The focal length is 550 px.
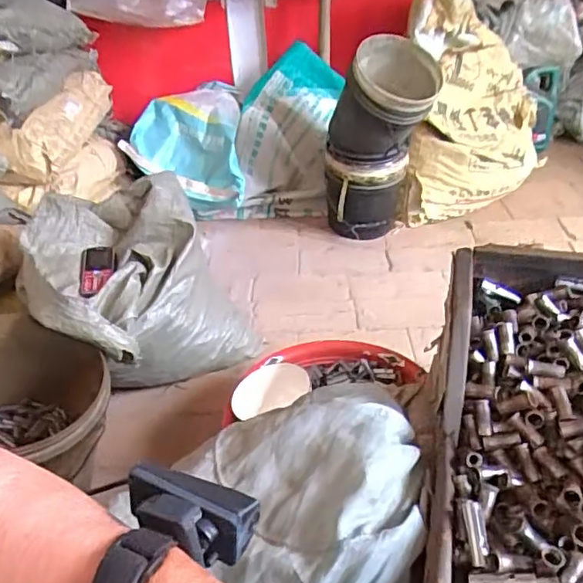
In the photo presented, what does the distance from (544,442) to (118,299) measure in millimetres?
685

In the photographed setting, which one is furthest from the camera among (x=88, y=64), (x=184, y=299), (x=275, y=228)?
(x=275, y=228)

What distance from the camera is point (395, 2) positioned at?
1.683 meters

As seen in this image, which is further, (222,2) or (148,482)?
(222,2)

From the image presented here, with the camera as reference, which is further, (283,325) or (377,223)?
(377,223)

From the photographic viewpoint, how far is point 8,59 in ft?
3.663

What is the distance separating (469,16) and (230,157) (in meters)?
0.798

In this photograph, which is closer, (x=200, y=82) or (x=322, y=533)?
(x=322, y=533)

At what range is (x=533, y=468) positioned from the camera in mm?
383

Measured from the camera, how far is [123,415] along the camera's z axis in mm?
1116

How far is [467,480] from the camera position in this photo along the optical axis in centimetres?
38.5

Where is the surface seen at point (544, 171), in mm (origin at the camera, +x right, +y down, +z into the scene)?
(805, -385, 1777)

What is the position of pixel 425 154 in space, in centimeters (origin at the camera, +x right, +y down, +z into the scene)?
(38.0, -38.8, 156.9)

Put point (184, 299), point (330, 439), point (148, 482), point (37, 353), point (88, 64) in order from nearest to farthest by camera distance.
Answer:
point (148, 482) < point (330, 439) < point (37, 353) < point (184, 299) < point (88, 64)

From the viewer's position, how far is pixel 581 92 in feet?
6.794

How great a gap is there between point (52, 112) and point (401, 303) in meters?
0.926

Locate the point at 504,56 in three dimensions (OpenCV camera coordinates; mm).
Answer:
(669, -738, 1734)

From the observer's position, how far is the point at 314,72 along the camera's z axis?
154.9 cm

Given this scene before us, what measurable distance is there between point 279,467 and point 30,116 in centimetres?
110.5

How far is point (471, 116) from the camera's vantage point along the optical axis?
1.680 m

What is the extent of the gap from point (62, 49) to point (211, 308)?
759mm

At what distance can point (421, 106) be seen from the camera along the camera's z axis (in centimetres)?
124.6

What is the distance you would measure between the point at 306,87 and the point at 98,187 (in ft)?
2.131
